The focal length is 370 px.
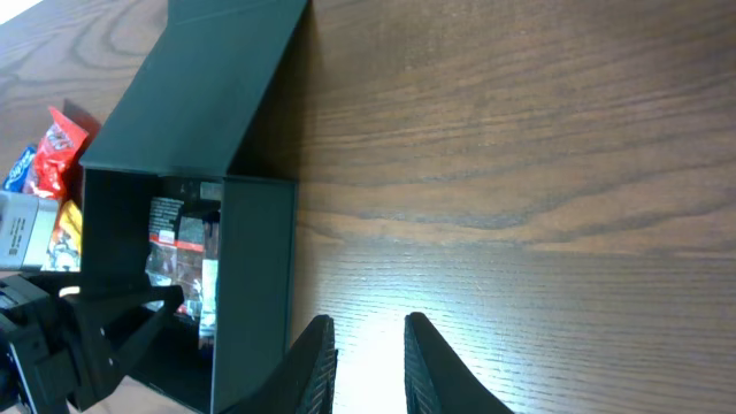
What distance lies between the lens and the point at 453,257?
0.870 feet

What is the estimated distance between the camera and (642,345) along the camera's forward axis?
0.698 ft

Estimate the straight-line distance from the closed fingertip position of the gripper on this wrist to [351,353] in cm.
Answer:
22.7

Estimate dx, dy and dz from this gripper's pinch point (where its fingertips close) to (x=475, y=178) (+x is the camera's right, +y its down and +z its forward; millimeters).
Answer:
(77, -53, 163)

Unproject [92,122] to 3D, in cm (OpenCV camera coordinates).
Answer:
(-36.4, -11.1, 49.5)

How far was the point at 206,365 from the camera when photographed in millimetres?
350

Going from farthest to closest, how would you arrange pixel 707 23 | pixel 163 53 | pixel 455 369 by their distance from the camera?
pixel 163 53 → pixel 707 23 → pixel 455 369

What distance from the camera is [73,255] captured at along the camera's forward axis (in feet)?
1.52

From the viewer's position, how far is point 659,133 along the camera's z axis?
8.22 inches

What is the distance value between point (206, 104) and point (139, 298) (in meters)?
0.16

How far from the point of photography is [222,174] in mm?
260

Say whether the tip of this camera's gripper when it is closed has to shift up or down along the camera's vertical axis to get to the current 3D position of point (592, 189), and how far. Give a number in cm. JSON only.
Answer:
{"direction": "up", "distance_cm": 4.5}

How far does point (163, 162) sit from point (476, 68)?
24.7 cm

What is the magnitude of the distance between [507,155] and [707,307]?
13.5 centimetres

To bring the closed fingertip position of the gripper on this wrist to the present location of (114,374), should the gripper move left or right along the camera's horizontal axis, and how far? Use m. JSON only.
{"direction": "left", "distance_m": 0.155}

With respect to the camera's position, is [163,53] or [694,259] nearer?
[694,259]

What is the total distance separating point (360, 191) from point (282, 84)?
0.13 m

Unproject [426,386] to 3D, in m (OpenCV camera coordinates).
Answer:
(0.011, 0.032, 0.066)

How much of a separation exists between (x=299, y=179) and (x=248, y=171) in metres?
0.06

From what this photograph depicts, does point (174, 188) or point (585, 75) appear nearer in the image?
point (585, 75)

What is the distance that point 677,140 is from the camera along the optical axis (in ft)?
0.67

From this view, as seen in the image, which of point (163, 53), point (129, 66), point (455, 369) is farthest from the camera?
point (129, 66)

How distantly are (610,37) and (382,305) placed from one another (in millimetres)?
233

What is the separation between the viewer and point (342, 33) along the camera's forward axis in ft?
1.01

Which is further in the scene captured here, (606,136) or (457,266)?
(457,266)

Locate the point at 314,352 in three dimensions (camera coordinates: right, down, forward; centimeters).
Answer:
(-1.0, 2.8, 7.1)

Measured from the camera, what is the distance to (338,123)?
31.1cm
